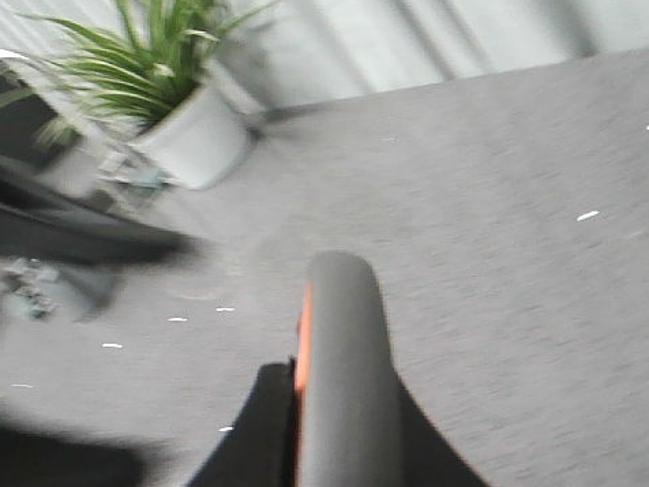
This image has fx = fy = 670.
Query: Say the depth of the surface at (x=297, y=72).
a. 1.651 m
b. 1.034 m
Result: b
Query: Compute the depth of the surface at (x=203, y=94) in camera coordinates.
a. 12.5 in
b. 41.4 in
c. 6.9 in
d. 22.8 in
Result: b
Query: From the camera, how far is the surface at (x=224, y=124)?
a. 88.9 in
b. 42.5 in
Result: b
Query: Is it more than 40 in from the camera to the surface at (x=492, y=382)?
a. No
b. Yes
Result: a
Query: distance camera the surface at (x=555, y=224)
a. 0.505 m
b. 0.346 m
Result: a
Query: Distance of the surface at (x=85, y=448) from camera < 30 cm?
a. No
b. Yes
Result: b
